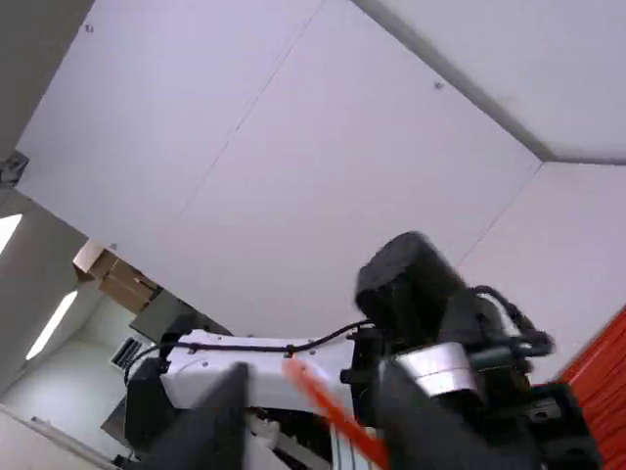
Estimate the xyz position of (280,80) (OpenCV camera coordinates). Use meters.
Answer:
(-0.074, -0.344, 0.829)

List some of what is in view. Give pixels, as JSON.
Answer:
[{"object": "tie", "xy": [328, 410]}]

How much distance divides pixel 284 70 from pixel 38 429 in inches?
163.37

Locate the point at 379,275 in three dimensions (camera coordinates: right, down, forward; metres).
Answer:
(0.048, 0.027, 0.283)

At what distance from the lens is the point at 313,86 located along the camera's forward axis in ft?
2.732

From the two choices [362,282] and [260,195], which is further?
[260,195]

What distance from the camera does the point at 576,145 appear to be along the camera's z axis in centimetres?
75.1

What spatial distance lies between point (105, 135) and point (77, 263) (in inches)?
92.95

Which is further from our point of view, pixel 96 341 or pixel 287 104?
pixel 96 341

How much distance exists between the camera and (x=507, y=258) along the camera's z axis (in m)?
0.776

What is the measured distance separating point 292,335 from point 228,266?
0.236 metres

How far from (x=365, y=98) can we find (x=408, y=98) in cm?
9.5

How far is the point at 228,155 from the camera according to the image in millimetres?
861

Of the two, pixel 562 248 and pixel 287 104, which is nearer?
pixel 562 248

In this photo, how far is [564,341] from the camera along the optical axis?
0.544 meters

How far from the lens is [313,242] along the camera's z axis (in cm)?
91.0

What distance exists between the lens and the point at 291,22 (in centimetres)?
80.4

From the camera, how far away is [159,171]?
2.837ft
